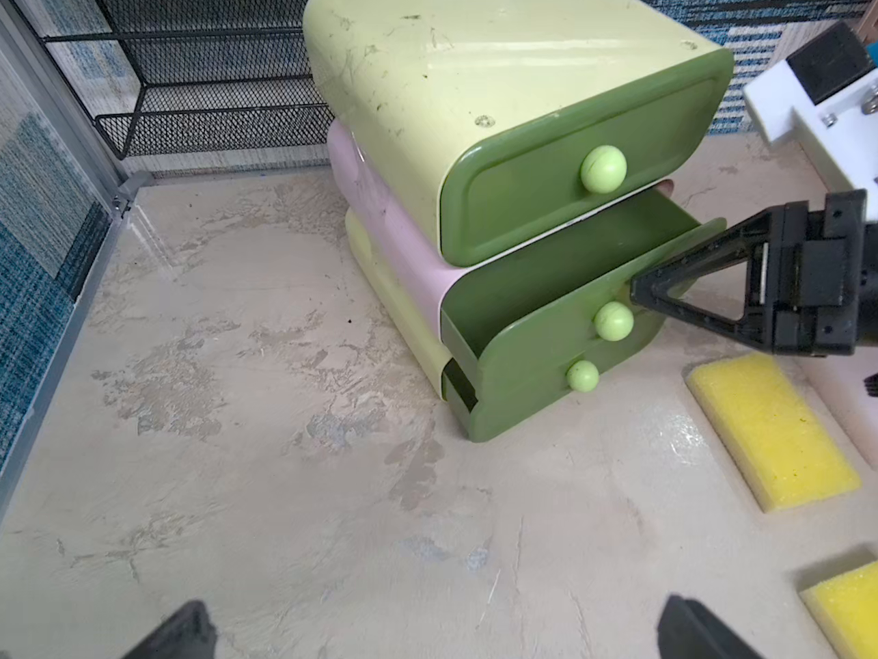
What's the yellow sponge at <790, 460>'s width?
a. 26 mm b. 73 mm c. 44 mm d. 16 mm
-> b
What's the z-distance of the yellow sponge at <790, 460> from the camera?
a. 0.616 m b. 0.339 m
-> b
